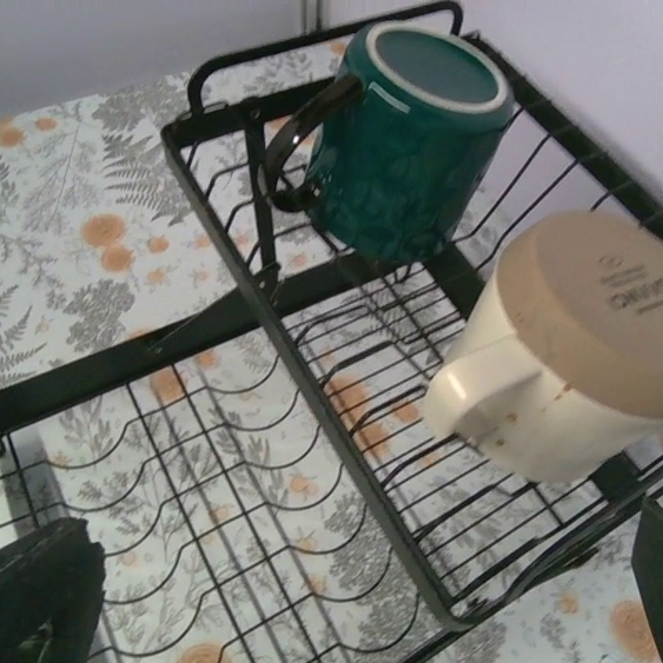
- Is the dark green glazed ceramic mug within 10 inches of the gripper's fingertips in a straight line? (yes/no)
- yes
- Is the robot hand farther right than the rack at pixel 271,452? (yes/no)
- yes
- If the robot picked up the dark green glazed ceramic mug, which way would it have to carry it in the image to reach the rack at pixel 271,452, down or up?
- down
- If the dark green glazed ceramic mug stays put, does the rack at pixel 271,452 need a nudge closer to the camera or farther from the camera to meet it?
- closer
